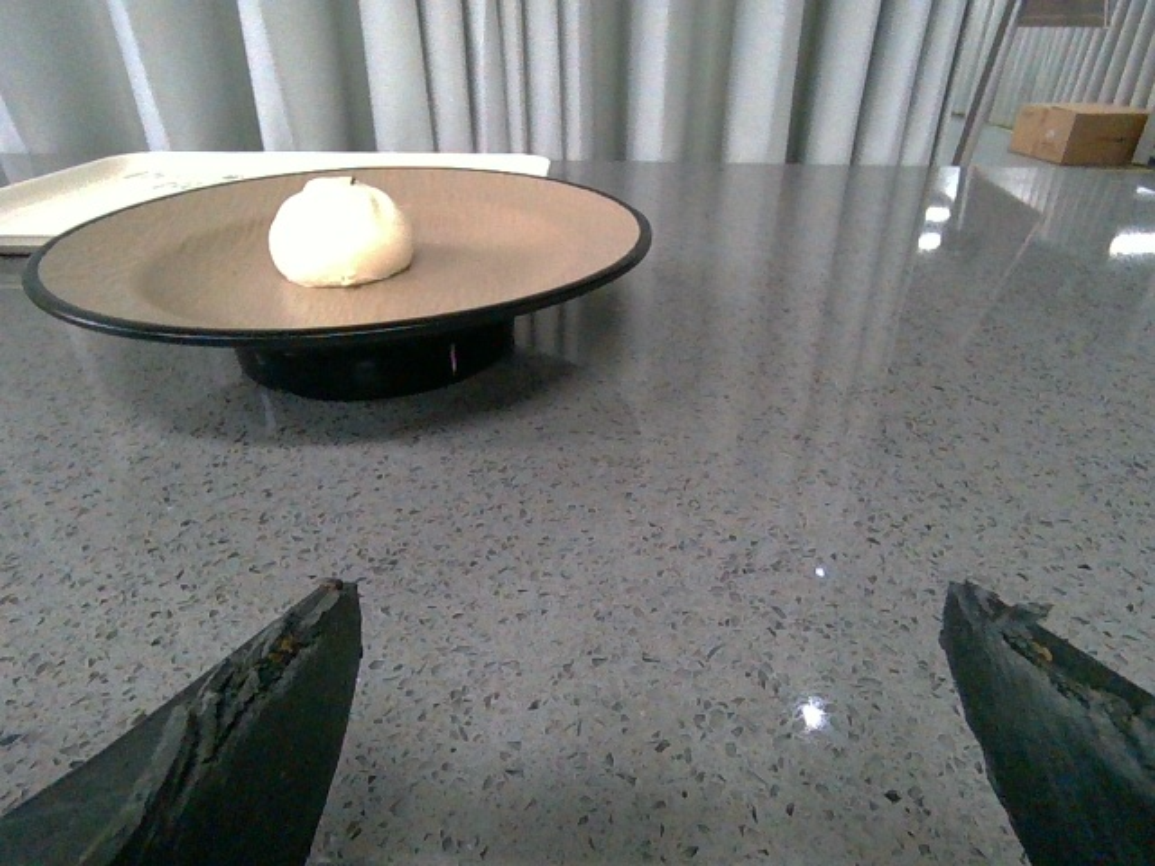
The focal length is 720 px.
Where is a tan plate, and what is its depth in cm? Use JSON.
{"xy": [174, 269], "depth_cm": 28.0}
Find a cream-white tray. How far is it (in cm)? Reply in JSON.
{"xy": [55, 202], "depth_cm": 50.3}
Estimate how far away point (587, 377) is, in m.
0.27
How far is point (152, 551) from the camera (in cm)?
18.0
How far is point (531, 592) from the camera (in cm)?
16.8
